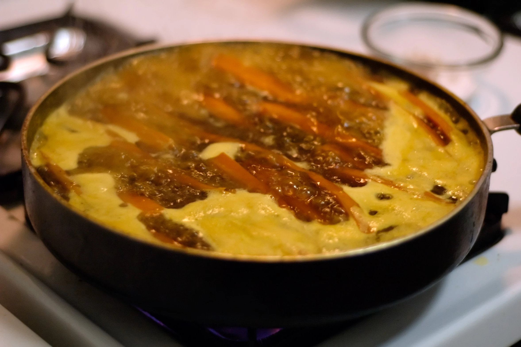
Of the point at (x=343, y=123) and the point at (x=76, y=171), the one in front from the camera's view is the point at (x=76, y=171).
The estimated distance from the orange carrot stick at pixel (x=286, y=163) to the point at (x=343, y=123) is 80 mm.
The camera's distance to the orange carrot stick at pixel (x=286, y=163) comes out to 522 mm.
The z-distance from the camera to the point at (x=66, y=139) is 537 mm.
Measured from the camera, the point at (x=196, y=141) is 553 mm away.
